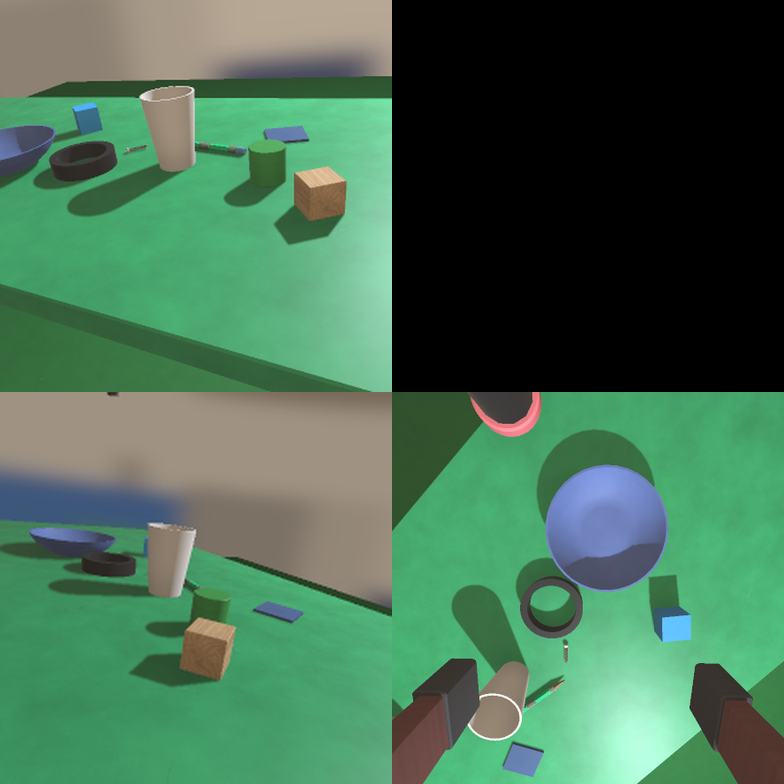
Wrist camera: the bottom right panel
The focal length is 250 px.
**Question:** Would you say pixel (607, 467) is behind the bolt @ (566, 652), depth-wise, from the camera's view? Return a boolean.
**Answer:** False

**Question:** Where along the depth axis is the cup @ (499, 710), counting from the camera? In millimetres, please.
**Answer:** The cup @ (499, 710) sits about 387mm away.

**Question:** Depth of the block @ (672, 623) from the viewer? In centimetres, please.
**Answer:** 37.5cm or so.

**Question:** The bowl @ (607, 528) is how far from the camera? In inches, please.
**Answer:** Around 15.1in.

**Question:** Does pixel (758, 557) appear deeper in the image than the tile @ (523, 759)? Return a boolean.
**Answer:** False

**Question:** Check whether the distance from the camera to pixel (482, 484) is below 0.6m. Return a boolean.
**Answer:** True

